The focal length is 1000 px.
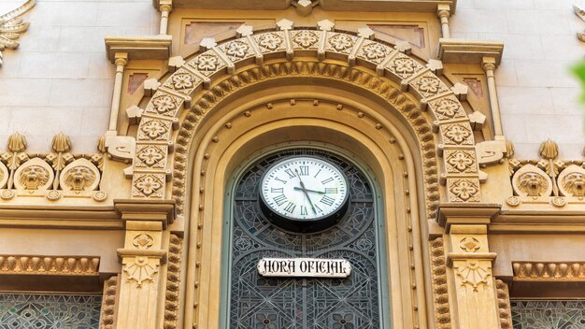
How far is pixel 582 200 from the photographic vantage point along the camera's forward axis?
1380cm

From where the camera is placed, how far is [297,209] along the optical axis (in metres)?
14.6

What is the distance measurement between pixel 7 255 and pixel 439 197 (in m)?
5.88

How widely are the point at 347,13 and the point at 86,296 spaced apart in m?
6.13

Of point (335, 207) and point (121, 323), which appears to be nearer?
point (121, 323)

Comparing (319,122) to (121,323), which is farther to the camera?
(319,122)

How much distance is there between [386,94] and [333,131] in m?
1.01

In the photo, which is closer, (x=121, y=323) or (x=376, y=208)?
(x=121, y=323)

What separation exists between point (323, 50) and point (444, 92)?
196cm

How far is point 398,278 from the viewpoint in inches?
542

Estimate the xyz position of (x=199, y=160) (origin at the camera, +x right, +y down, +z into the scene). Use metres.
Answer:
(-1.37, -0.06, 14.62)

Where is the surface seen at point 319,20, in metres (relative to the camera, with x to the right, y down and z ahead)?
(0.43, -2.31, 15.92)

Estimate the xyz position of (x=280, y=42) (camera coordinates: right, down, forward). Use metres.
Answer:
(-0.18, -1.88, 15.38)

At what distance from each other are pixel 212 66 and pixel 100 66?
176 cm

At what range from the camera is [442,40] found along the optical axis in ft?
49.9

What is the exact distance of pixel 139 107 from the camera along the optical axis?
48.0ft

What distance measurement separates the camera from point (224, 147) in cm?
1516

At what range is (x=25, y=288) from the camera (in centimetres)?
1344

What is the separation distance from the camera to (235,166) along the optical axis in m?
15.3

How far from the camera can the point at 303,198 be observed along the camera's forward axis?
1472cm

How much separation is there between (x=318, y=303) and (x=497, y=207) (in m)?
2.79
